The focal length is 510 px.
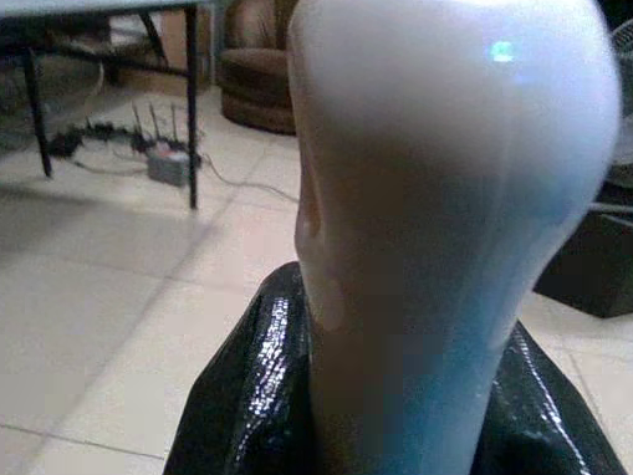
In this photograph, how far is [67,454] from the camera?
2.750ft

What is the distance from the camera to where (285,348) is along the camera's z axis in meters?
0.06

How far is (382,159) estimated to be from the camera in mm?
49

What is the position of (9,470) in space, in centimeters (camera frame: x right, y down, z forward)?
(-48.1, 36.5, 81.0)

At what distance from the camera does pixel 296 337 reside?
63 millimetres

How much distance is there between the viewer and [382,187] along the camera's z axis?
0.163ft

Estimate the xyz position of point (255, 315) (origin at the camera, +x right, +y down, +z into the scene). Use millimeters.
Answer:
(-8, 11, 71)

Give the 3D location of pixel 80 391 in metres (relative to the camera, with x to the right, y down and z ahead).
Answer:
(-0.429, 0.279, 0.937)

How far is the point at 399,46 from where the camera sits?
0.05 m

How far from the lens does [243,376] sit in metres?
0.07

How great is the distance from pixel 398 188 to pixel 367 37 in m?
0.02

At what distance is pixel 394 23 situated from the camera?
0.05 meters

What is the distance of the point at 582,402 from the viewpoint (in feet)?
0.24
